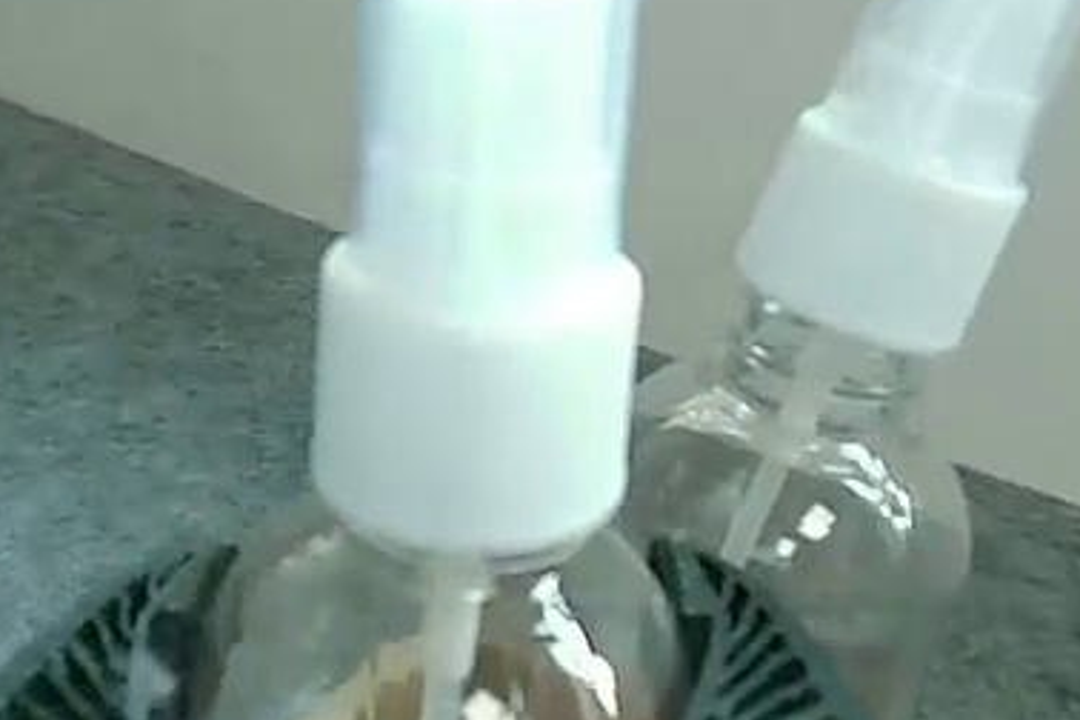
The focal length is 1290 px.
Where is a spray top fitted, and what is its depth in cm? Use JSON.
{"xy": [890, 207], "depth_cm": 10.5}
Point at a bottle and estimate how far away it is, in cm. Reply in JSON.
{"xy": [784, 458], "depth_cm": 11.9}
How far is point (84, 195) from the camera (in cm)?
38.2
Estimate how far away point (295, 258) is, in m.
0.362
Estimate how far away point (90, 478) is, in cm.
26.4
